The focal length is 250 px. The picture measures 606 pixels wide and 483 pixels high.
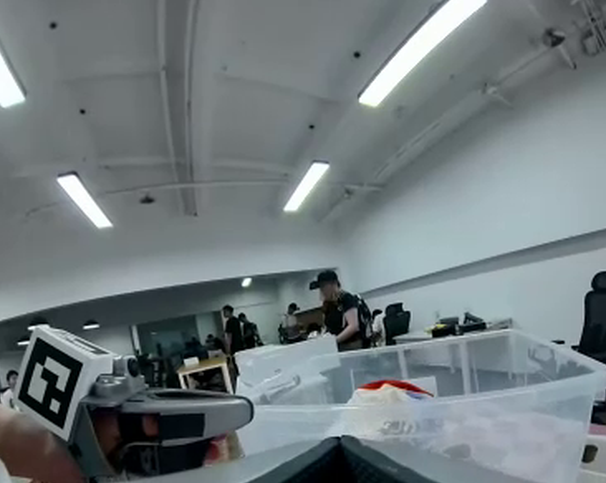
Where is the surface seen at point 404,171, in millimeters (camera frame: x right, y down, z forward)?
(1463, -1102, 3621)

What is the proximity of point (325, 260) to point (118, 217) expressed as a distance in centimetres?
388.9

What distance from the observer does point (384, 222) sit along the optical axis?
4.072 m

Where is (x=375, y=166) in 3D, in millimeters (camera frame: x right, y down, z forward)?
(1041, -1163, 3751)

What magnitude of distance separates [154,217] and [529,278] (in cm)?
551.6

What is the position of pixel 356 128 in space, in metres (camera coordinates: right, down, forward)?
(0.609, -1.399, 3.038)

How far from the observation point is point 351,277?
5.113 meters

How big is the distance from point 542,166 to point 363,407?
2879 mm

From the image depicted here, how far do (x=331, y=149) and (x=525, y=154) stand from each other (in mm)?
2265

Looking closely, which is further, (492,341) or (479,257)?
(479,257)

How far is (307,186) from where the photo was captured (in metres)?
3.306

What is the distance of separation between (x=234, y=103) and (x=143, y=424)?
3.064 m

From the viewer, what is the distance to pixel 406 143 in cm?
303.1

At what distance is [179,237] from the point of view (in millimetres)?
4390

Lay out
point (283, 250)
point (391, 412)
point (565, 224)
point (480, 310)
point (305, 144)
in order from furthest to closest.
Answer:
point (283, 250) > point (305, 144) > point (480, 310) > point (565, 224) > point (391, 412)

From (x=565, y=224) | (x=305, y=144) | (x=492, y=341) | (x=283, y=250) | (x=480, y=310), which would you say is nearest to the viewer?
(x=492, y=341)

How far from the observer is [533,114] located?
187.4cm

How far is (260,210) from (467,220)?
3602 millimetres

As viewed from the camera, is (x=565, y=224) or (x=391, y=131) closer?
(x=565, y=224)

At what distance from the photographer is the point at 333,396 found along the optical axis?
637mm

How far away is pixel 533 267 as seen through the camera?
6.332 ft

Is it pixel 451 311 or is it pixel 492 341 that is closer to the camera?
pixel 492 341

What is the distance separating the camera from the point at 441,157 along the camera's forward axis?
2997 millimetres
